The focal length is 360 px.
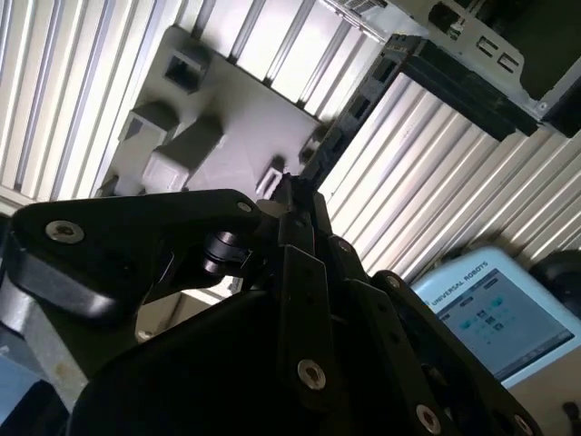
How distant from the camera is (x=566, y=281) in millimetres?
430

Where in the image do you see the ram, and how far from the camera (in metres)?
(349, 113), 0.150 metres

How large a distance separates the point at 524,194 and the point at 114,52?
0.456 m

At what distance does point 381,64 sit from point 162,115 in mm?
265

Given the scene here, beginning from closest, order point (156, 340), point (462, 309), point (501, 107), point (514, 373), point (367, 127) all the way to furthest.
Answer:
point (156, 340)
point (501, 107)
point (367, 127)
point (462, 309)
point (514, 373)

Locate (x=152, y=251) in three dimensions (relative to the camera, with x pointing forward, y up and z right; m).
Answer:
(0.077, -0.007, -0.030)

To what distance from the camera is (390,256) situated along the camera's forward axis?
0.441 metres

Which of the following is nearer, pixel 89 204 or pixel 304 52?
pixel 89 204

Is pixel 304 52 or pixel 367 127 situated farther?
pixel 367 127

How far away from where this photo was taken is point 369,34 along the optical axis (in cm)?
32.4

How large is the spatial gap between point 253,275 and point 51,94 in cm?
37.3

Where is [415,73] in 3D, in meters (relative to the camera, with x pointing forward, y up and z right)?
(0.220, 0.089, 0.077)

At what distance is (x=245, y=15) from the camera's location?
1.075 feet

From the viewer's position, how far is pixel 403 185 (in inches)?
15.67

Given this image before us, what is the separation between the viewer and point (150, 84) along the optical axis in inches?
13.83

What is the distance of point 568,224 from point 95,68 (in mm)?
546

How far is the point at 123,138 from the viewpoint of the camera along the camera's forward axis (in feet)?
1.113

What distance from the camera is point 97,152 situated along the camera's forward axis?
1.279 ft
